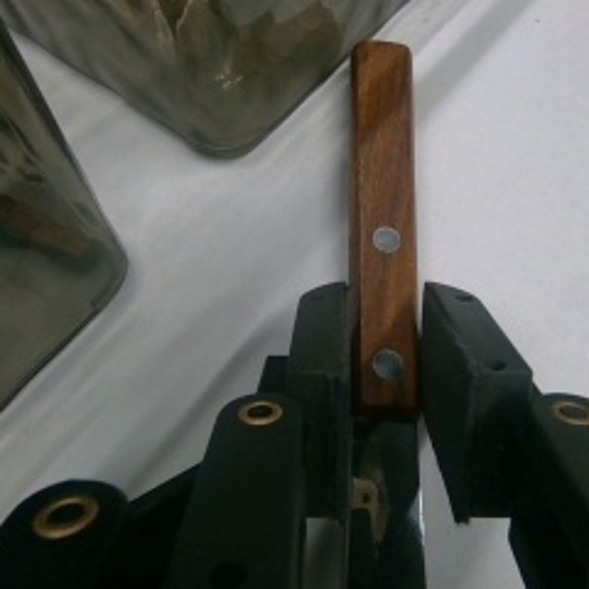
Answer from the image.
How wide is the wooden handle where the fingers would close on it? A rough figure will do. Tell me briefly.
Just about 1 cm.
Tell me the distance from the camera to the wooden handle. A rough figure will do. Tell me briefly.
I'd estimate 9 cm.
